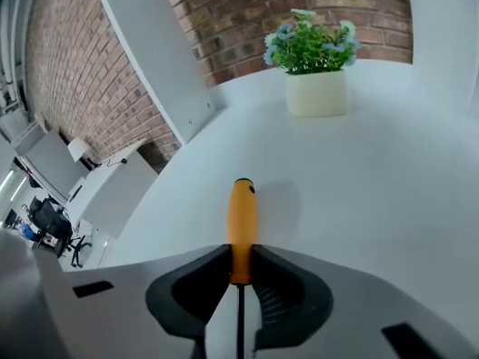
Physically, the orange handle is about 3.7 inches in length.
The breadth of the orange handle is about 1.1 inches.
